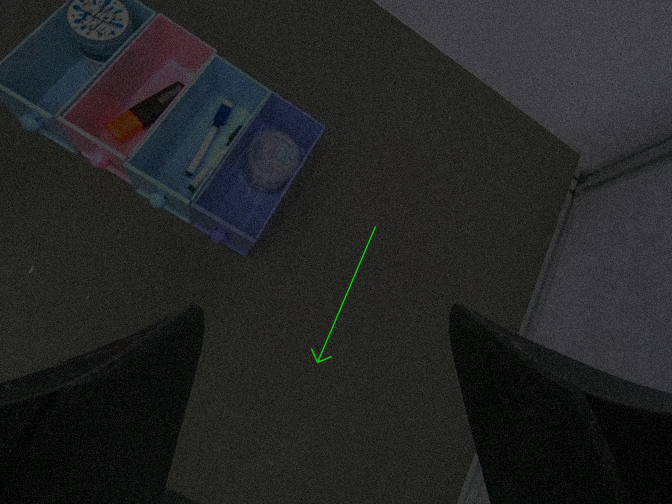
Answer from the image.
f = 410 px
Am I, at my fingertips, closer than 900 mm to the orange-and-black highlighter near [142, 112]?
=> yes
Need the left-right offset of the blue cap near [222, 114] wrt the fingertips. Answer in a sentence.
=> The off-center distance of the blue cap near [222, 114] from the gripper centerline is 137 mm to the left.
